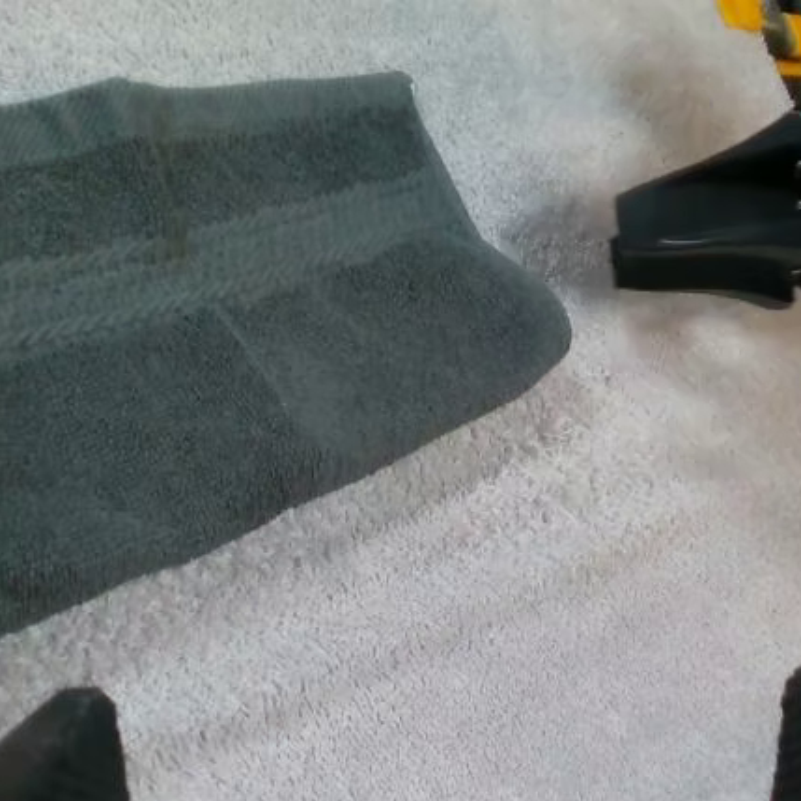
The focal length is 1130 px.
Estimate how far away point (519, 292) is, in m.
0.44
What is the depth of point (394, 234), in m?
0.41
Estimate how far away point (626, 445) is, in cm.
45.6
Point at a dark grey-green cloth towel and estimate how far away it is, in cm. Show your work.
Position in the image: (109, 322)
Opposite edges: (32, 103), (190, 556)
Size in the image = √((190 - 32)² + (556 - 103)²) = 480 px
Actual size ≈ 14.2 cm
Depth = focal length · actual size / size in the image = 1130 · 14.2 / 480 = 33.4 cm
